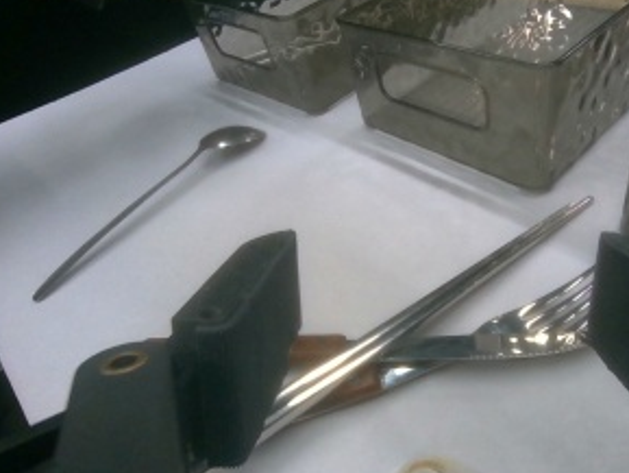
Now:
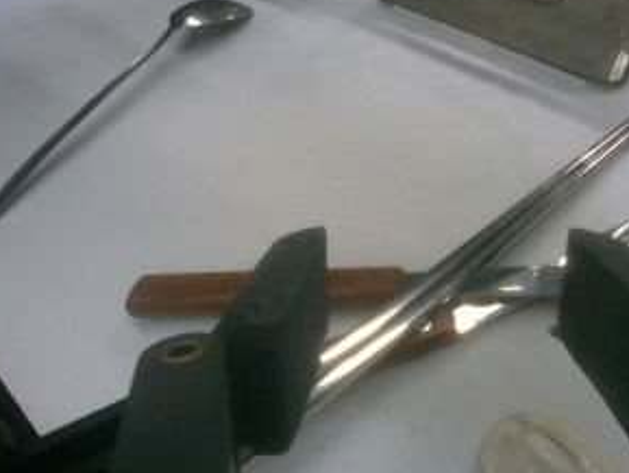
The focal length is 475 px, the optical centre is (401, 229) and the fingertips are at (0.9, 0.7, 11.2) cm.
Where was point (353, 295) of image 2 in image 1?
[302, 356]
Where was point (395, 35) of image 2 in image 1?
[372, 152]
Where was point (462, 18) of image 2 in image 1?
[424, 139]
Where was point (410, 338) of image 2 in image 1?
[343, 388]
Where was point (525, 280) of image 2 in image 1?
[442, 347]
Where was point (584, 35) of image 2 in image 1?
[511, 152]
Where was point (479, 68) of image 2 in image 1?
[435, 177]
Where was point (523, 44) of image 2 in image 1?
[470, 159]
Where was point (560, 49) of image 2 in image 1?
[497, 162]
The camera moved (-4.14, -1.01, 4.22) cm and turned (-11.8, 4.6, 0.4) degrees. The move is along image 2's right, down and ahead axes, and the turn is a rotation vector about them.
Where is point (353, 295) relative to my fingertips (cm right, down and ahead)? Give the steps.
Match in image 1: (302, 356)
Lens distortion: small
With the camera's turn undone = (302, 356) rotated by (11.8, -4.6, -0.4) degrees = (266, 258)
Parallax in x = 266 - 353 = -87 px
Pixels from centre = 266 - 401 = -135 px
Depth = (focal length · move right - pixels from centre · move ahead) / parallax = (475 · (-4.14) - (-135) · 4.22) / (-87) = (-1966.5 - (-569.7)) / (-87) = -1396.8 / (-87) = 16.1 cm
Right of the camera = (x - centre x) · depth / focal length = (353 - 401) · 16.1 / 475 = -1.6 cm
Down from the camera = (y - centre y) · depth / focal length = (295 - 229) · 16.1 / 475 = 2.2 cm
Offset = (right, down, depth) - fingertips = (-1.6, 2.2, 16.1) - (0.9, 0.7, 11.2) = (-2.5, 1.5, 4.9) cm
Between the fingers? no
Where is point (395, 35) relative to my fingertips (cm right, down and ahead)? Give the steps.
Match in image 1: (372, 152)
Lens distortion: small
With the camera's turn undone = (372, 152) rotated by (11.8, -4.6, -0.4) degrees = (330, 46)
Parallax in x = 330 - 395 = -65 px
Pixels from centre = 330 - 401 = -71 px
Depth = (focal length · move right - pixels from centre · move ahead) / parallax = (475 · (-4.14) - (-71) · 4.22) / (-65) = (-1966.5 - (-299.62)) / (-65) = -1666.88 / (-65) = 25.6 cm
Right of the camera = (x - centre x) · depth / focal length = (395 - 401) · 25.6 / 475 = -0.3 cm
Down from the camera = (y - centre y) · depth / focal length = (35 - 229) · 25.6 / 475 = -10.5 cm
Offset = (right, down, depth) - fingertips = (-0.3, -10.5, 25.6) - (0.9, 0.7, 11.2) = (-1.2, -11.2, 14.4) cm
Between the fingers? no
